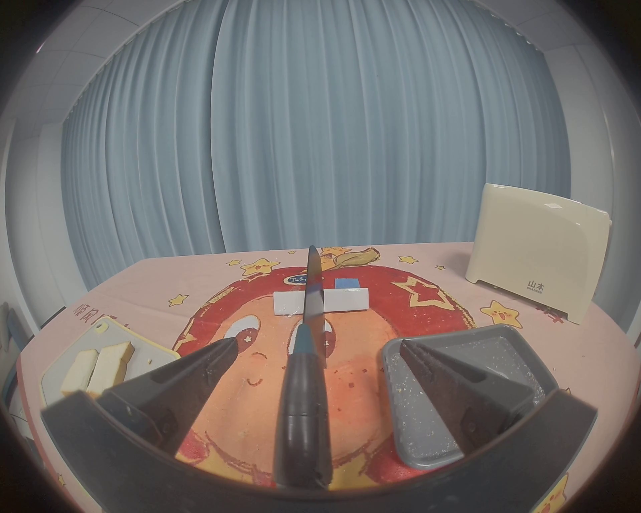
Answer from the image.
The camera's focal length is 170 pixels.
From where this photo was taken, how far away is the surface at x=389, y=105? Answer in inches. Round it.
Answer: About 27 inches.
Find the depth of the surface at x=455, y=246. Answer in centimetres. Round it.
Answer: About 39 centimetres.
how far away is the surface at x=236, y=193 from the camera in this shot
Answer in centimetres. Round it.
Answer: About 86 centimetres.
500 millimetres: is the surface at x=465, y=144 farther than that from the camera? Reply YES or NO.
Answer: YES.
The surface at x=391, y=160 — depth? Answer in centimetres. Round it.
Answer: About 80 centimetres.
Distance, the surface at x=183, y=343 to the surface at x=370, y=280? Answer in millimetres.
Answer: About 271 millimetres.
